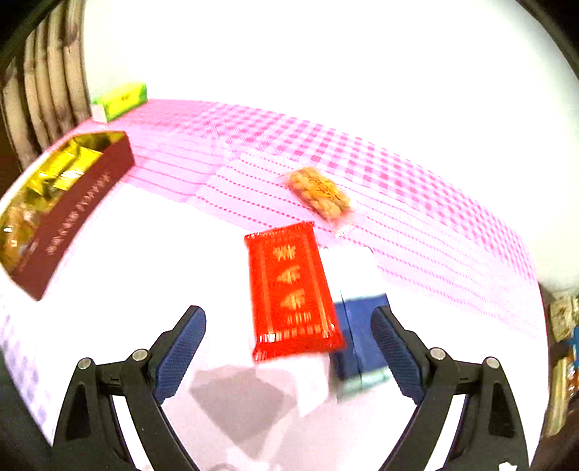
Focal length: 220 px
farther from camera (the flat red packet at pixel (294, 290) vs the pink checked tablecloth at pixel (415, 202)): the pink checked tablecloth
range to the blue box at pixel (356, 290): 15.4 cm
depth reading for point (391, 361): 7.9 cm
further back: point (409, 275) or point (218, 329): point (409, 275)
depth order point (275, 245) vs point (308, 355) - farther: point (275, 245)
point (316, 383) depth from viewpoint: 12.8 cm
